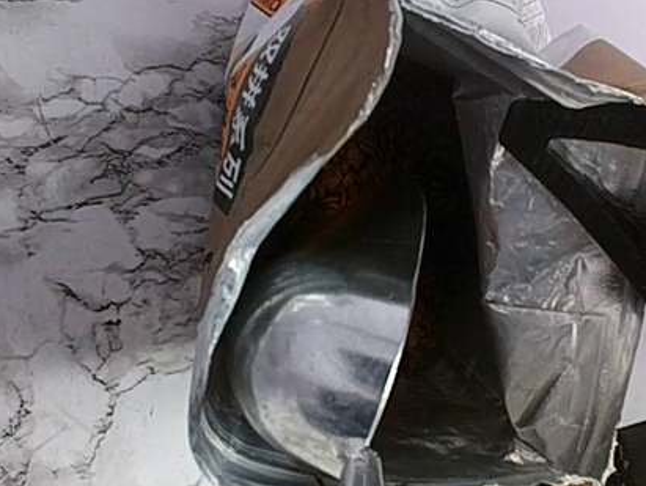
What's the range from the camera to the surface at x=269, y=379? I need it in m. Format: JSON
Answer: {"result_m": 0.113}
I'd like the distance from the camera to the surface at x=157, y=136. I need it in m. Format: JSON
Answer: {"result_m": 0.234}
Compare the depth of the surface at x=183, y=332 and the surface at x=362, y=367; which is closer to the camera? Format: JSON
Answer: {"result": "surface at x=362, y=367"}
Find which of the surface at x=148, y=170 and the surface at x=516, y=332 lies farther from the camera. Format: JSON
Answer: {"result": "surface at x=148, y=170"}
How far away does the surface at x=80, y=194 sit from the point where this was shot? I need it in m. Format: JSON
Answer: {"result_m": 0.196}
